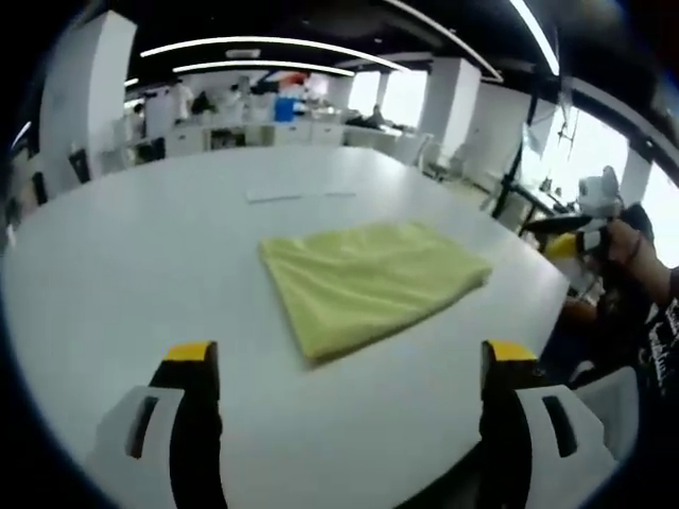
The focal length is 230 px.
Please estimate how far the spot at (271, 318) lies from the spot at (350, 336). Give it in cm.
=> approximately 9.5 cm
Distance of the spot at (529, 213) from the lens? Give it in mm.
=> approximately 1424 mm
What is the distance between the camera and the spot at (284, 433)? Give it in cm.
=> approximately 14.5 cm
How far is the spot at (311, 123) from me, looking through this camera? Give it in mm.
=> approximately 2087 mm
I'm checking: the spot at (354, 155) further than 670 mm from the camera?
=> yes
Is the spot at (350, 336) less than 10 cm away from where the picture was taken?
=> no
